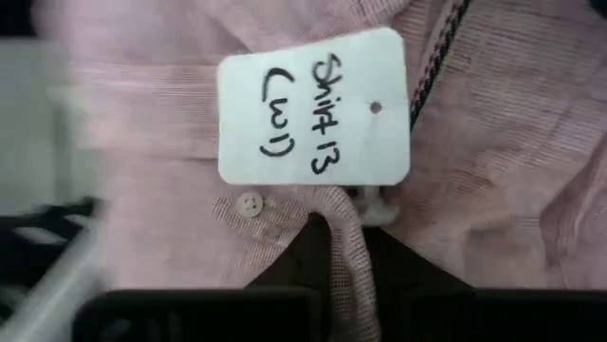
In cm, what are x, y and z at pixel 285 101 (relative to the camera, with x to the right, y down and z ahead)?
(-0.5, -2.1, 8.8)

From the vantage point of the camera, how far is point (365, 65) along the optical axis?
8.4 centimetres

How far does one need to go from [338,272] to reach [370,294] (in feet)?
0.035

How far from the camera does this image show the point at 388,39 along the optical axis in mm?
83

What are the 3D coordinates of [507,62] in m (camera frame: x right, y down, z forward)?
(0.063, -0.034, 0.094)

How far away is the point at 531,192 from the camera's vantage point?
96 millimetres

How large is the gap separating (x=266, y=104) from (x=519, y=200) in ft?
0.279

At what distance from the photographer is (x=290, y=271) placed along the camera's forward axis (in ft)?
0.212

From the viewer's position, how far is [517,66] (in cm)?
9.4

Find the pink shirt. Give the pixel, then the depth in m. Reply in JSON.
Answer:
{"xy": [334, 223], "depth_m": 0.086}

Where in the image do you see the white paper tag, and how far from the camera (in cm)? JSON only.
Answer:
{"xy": [313, 109], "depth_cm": 8.6}

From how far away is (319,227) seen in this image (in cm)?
8.9

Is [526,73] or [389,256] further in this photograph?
[526,73]

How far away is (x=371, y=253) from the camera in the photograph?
73 millimetres

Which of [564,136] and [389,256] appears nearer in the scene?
[389,256]

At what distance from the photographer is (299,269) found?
0.214 feet

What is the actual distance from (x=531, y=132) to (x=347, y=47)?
0.064 m

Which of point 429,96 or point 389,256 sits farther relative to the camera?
point 429,96
